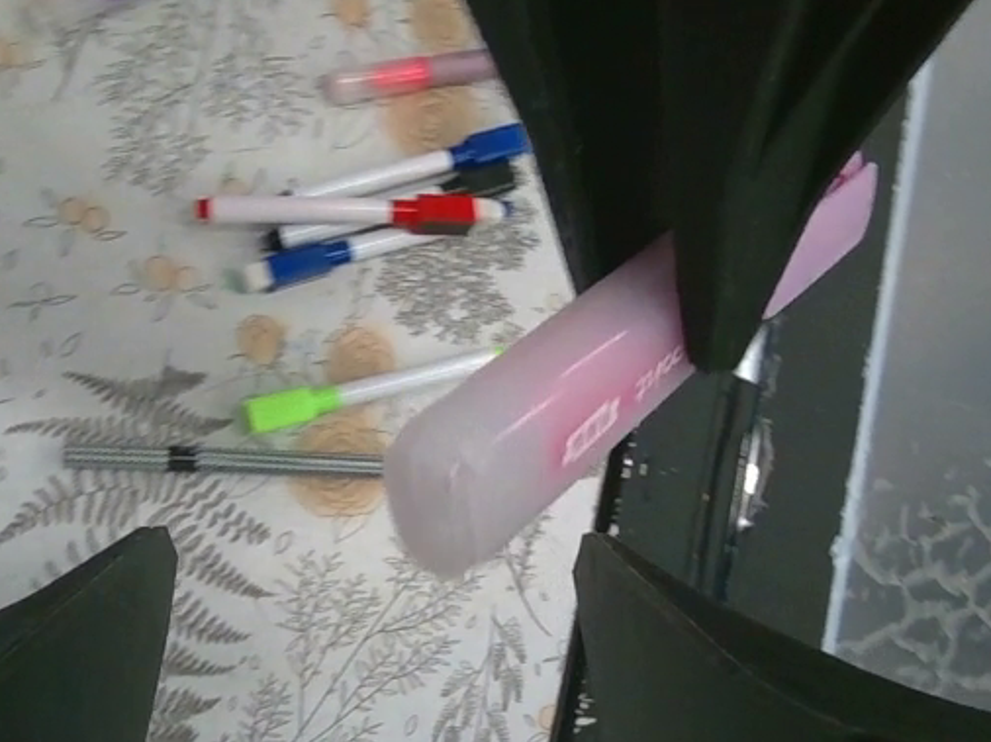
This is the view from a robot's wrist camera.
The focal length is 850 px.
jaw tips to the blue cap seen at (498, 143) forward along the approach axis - 22.5 cm.
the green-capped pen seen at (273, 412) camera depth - 30.9 cm.
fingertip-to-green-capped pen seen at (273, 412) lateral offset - 4.1 cm to the left.
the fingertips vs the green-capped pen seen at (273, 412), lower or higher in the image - Lower.
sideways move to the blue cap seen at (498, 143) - 4.5 cm to the right.
